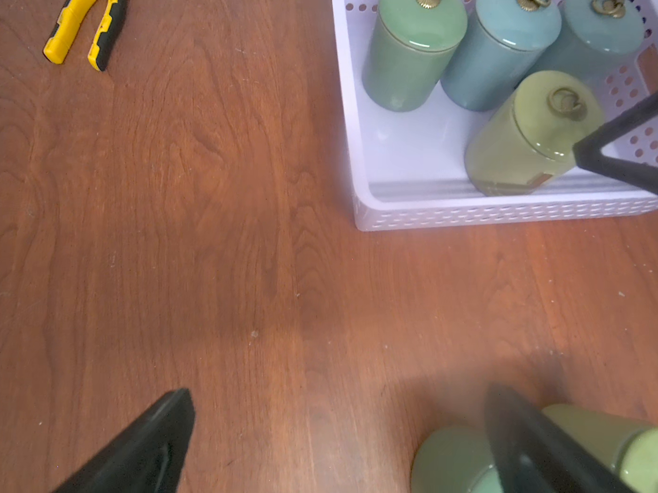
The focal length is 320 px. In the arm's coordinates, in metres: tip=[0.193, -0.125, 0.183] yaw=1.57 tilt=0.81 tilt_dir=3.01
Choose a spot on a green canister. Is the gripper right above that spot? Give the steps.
Green canister: pixel (449, 461)
Going straight down, the gripper lands at: (312, 359)
Offset right in the picture ≈ 0.089 m
Offset up in the picture ≈ -0.057 m
Picture right, in the arm's axes = (cos(yaw), sin(yaw)) = (cos(1.57), sin(1.57)) = (0.001, 1.000)
Picture up, in the arm's axes = (-sin(yaw), cos(yaw)) = (-1.000, 0.001)
Move = offset right × picture right + offset up × picture up = 0.089 × (0.001, 1.000) + (-0.057) × (-1.000, 0.001) = (0.057, 0.089) m
Goal = tip + move = (0.193, -0.125) + (0.057, 0.089) = (0.250, -0.036) m
Length of the move = √(0.057² + 0.089²) = 0.106 m
Lined up (within 0.02 m)? 0.106 ≥ 0.02, so no
